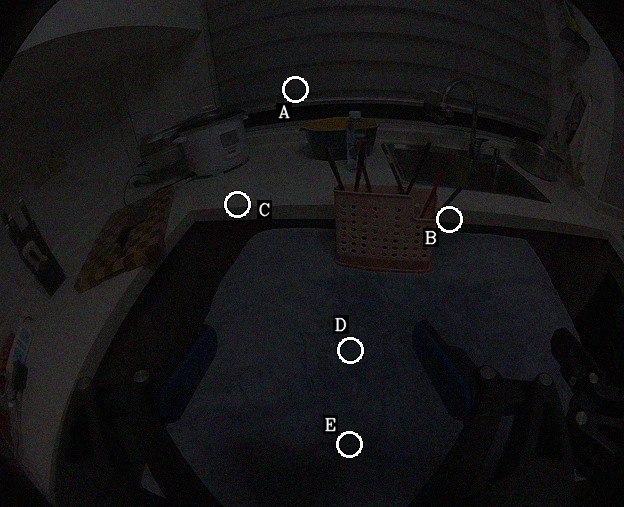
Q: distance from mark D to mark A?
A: 1035 millimeters
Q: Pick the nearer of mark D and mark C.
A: mark D
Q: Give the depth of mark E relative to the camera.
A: 214 millimeters
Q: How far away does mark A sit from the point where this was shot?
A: 878 millimeters
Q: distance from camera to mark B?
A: 500 millimeters
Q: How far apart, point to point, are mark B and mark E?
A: 504 millimeters
